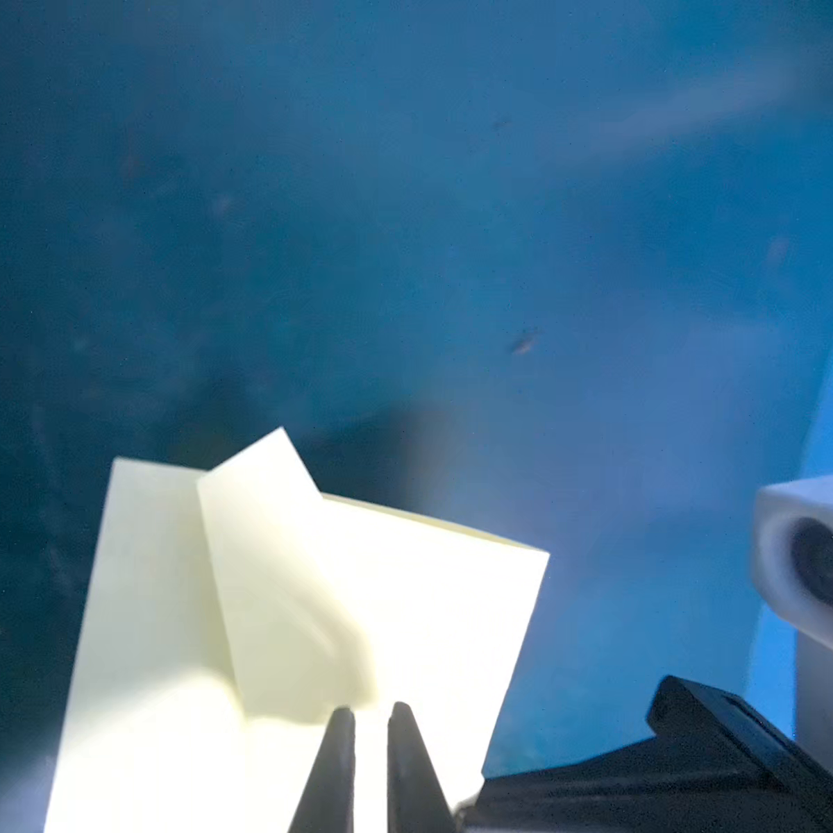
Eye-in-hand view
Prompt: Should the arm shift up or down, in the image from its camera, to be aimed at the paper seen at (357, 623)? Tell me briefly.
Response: Move the hand up.

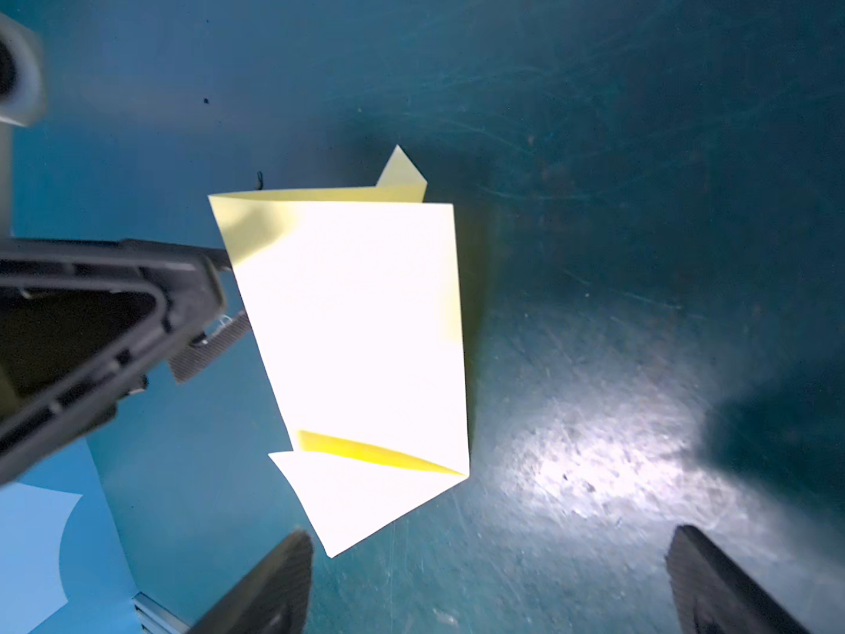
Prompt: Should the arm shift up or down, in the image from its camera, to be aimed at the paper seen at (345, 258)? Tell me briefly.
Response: Move the hand up.

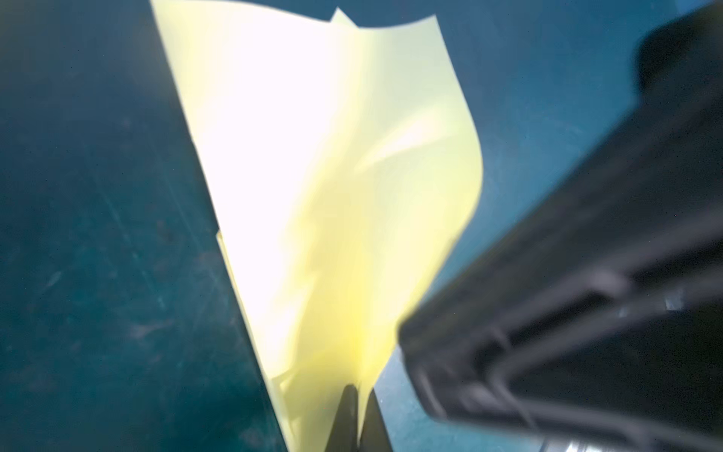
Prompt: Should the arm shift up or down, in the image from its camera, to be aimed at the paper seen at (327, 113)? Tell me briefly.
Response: Move the hand up.

